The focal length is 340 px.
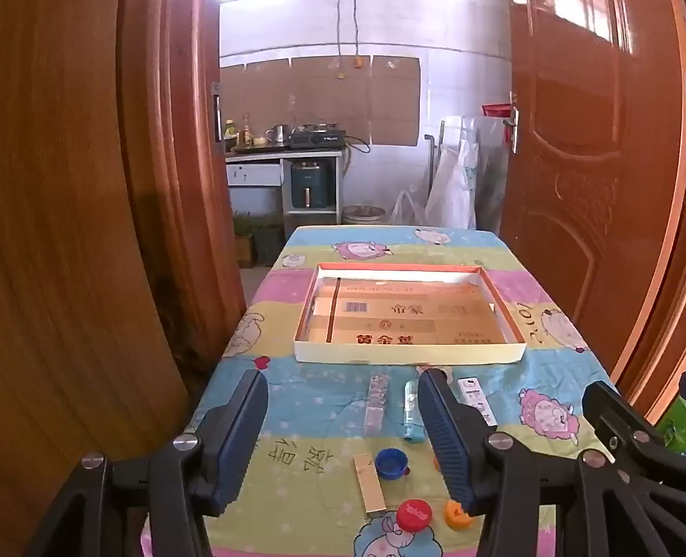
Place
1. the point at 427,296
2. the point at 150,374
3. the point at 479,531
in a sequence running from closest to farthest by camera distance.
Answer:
the point at 479,531
the point at 150,374
the point at 427,296

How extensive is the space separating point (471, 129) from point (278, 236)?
153.9 centimetres

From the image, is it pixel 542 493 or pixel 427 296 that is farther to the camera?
pixel 427 296

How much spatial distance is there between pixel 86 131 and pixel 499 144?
2.012 metres

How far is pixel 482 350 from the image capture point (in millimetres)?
383

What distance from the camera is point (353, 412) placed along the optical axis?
13.31 inches

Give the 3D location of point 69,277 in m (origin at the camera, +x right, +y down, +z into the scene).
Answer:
(-0.199, -0.003, 0.183)

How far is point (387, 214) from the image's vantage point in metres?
2.205

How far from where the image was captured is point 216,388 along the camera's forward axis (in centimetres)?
36.2

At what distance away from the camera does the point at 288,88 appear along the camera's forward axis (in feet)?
6.741

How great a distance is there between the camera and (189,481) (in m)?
0.064

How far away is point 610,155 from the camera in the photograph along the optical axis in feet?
1.875

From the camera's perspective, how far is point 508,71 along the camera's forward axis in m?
1.860

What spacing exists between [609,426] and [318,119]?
237.8 centimetres

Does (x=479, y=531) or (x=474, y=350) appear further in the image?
(x=474, y=350)

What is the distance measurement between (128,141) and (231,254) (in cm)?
22.7

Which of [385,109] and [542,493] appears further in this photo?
[385,109]

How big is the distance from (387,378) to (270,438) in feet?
0.474

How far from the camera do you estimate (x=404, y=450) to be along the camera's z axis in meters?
0.292

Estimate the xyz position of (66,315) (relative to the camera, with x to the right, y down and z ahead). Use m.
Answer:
(-0.201, 0.025, 0.180)

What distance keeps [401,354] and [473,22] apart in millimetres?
2491

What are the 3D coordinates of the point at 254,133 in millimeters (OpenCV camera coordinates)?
(-642, -1055, 2201)

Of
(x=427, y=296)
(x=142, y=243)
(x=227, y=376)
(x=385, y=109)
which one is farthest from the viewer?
(x=385, y=109)
